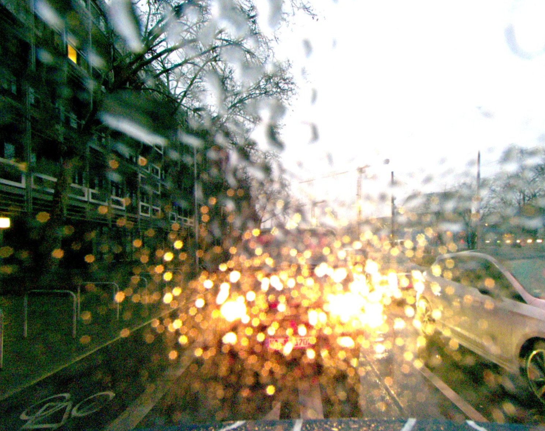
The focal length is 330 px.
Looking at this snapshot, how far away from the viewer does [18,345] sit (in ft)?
20.0

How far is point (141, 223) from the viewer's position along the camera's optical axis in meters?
30.4

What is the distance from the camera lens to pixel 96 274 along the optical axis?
20726 mm

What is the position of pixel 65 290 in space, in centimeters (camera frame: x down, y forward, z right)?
(253, 1135, -669)

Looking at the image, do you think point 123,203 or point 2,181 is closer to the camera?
point 2,181

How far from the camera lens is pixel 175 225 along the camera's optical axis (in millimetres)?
39864

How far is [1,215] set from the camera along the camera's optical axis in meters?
17.7

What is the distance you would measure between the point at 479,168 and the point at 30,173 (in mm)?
22645

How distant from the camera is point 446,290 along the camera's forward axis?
15.5 feet

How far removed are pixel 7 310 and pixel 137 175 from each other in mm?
21690

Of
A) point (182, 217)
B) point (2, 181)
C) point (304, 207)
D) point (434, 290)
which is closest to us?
point (434, 290)

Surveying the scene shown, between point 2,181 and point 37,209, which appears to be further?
point 37,209

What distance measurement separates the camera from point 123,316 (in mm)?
8595

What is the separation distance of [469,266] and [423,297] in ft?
3.54

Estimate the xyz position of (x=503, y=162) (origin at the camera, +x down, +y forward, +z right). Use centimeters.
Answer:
(-1072, 6597, 4757)

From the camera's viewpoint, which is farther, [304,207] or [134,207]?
[304,207]

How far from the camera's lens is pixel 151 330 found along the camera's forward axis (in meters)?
7.40

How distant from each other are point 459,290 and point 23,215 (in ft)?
68.8

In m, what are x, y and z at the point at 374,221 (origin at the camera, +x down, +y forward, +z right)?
(0.84, 42.11, 13.34)

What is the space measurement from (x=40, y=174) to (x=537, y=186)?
6674 cm

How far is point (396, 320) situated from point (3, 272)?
18.7 metres

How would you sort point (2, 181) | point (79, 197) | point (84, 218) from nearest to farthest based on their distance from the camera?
1. point (2, 181)
2. point (79, 197)
3. point (84, 218)

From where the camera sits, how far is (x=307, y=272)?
5094mm
